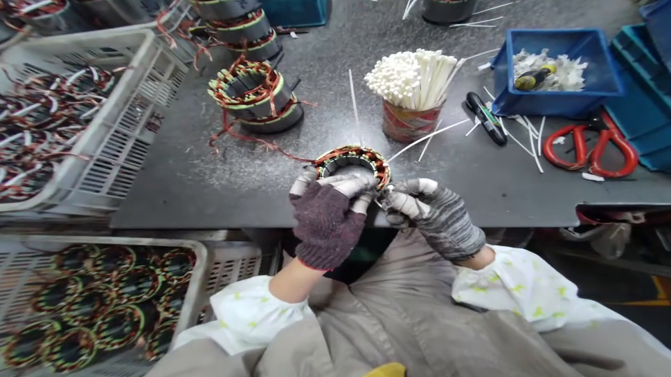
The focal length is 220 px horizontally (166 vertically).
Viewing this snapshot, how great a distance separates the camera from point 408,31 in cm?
47.3

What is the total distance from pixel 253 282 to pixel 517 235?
828mm

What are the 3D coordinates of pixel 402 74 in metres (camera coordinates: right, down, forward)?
(0.076, -0.171, 0.237)

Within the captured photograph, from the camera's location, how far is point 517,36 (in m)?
0.343

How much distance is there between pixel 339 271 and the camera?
0.540 m

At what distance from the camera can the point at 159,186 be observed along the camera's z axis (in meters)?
0.429

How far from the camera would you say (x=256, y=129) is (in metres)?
0.426

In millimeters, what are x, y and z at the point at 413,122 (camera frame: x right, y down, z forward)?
(113, -126, 302)

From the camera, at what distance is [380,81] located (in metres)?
0.259

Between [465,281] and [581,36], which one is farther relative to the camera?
[581,36]

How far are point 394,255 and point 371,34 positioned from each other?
672mm

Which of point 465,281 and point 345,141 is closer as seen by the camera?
point 465,281

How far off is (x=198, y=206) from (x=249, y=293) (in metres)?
0.215

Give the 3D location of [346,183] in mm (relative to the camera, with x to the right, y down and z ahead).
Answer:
(14, -7, 241)

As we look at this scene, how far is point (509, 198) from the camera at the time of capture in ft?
0.970

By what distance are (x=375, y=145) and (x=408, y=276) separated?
0.327 m

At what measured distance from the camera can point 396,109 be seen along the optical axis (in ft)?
0.942

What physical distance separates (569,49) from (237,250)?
0.887m

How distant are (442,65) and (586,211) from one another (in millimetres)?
575

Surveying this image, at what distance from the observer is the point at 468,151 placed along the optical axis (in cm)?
33.5
